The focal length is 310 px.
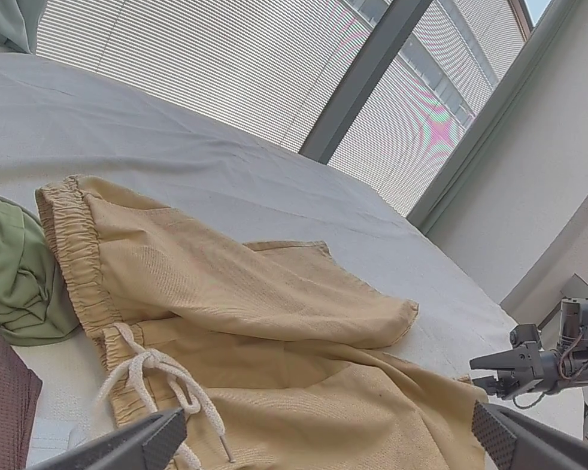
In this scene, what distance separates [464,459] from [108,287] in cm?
41.1

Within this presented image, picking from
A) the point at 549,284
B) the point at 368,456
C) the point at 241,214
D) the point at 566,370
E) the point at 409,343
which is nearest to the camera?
the point at 368,456

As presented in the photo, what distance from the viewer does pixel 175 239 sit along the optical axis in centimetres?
28.5

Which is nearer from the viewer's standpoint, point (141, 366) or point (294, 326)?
point (141, 366)

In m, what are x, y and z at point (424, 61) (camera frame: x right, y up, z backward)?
(0.692, 0.960, -1.485)

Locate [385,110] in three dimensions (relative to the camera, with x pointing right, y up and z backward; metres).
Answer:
(0.486, 0.680, -1.578)

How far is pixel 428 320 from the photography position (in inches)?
22.17

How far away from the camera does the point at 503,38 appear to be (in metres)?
1.602

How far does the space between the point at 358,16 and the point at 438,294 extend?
129.4 centimetres

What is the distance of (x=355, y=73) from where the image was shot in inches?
55.35

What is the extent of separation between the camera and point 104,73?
0.952 meters

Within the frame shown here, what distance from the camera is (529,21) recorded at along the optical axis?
5.244ft

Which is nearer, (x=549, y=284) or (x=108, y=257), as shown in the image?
(x=108, y=257)

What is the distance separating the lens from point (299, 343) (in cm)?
29.7

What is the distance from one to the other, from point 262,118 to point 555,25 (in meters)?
2.172

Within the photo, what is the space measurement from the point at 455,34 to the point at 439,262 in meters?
1.360

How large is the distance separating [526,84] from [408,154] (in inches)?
41.78

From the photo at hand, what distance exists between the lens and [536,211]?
165.7 cm

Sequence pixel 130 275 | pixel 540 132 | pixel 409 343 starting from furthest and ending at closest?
pixel 540 132
pixel 409 343
pixel 130 275

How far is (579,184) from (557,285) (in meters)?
0.941

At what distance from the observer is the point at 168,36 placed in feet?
3.219

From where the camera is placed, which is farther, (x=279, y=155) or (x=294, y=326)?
(x=279, y=155)

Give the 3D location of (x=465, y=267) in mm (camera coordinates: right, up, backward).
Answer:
(1188, -218, -1952)
